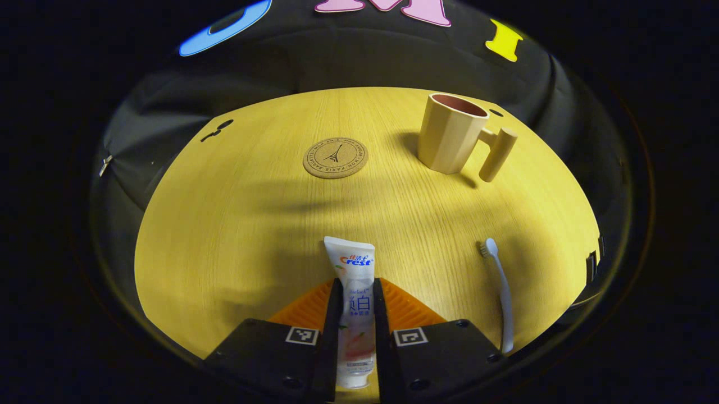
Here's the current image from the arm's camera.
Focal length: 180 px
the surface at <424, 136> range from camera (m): 0.201
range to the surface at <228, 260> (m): 0.148
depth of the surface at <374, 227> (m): 0.174
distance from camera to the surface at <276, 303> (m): 0.127
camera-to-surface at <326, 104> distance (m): 0.350
